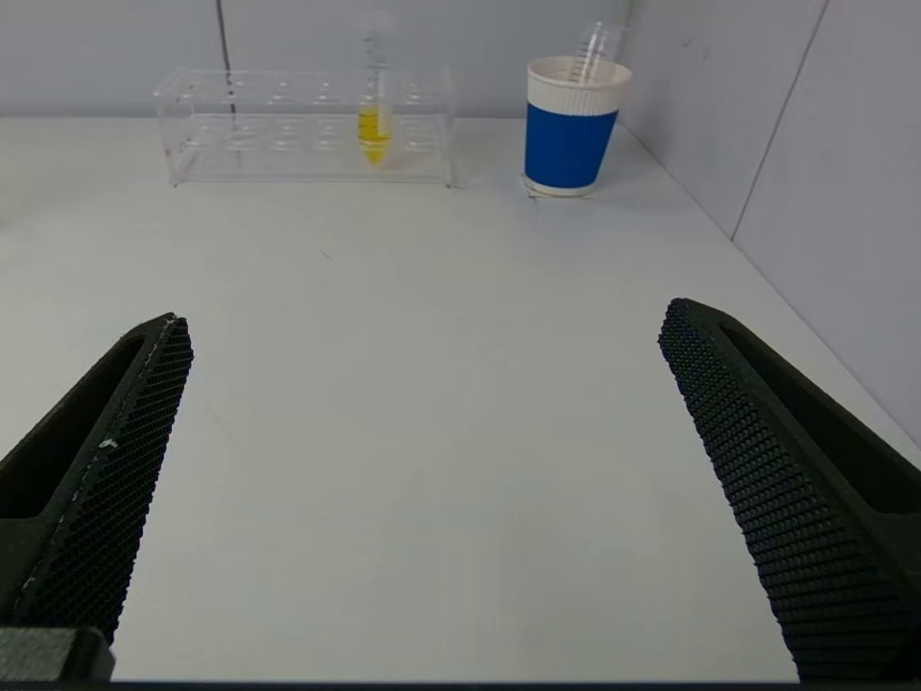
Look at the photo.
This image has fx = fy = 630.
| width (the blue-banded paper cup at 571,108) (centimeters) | 6.3 |
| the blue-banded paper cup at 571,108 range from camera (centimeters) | 45.4 |
